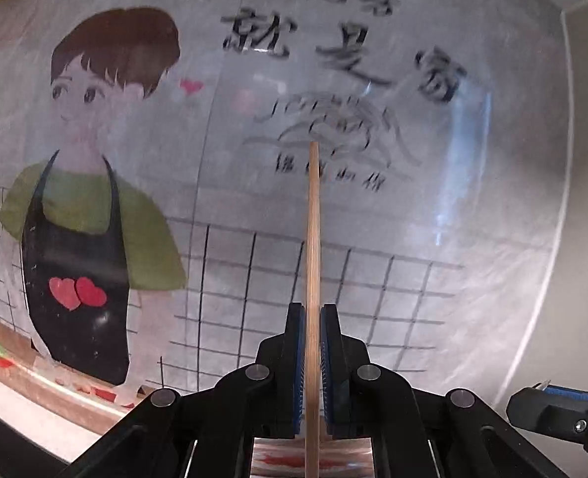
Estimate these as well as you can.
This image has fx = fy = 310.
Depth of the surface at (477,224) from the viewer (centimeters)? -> 26.2
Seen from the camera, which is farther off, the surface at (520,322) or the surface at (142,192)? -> surface at (520,322)
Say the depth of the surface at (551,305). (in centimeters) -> 26.6
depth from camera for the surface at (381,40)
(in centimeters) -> 22.4
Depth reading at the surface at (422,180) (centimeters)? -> 25.2
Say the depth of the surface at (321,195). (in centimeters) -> 25.2
